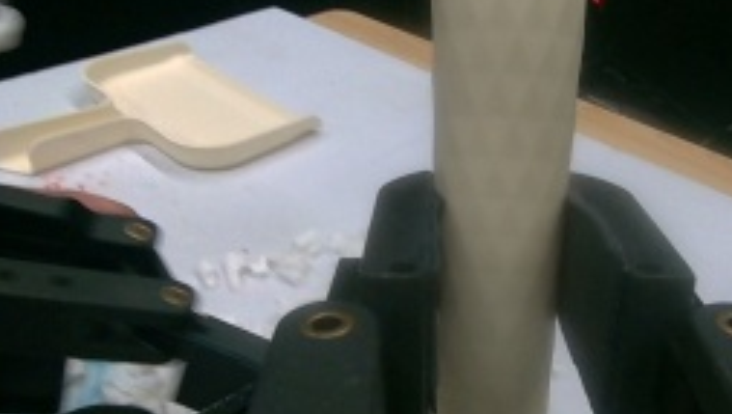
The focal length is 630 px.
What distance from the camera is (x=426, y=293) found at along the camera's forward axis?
0.074m

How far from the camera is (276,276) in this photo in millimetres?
346

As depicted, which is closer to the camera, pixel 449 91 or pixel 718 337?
pixel 718 337

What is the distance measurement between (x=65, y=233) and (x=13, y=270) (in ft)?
0.045

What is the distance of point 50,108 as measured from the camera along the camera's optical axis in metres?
0.485

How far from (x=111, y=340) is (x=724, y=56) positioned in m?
1.766

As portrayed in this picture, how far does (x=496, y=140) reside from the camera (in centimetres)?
8.5

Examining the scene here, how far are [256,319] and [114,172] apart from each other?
0.543 ft

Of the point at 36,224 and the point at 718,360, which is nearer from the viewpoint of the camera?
the point at 718,360

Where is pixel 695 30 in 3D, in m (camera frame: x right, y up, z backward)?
(0.884, 0.475, -1.585)

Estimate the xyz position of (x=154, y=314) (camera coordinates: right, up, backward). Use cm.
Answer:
(-4.5, -2.3, -14.2)

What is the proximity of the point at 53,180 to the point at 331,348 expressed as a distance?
1.286 ft

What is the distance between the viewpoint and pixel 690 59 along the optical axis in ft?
5.335

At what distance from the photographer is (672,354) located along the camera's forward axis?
7.1 centimetres

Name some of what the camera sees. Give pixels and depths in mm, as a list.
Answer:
- textured shaft (516, 151): 85 mm

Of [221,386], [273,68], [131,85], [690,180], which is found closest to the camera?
[221,386]

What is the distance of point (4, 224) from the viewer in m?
0.150

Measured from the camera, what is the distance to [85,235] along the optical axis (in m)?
0.151
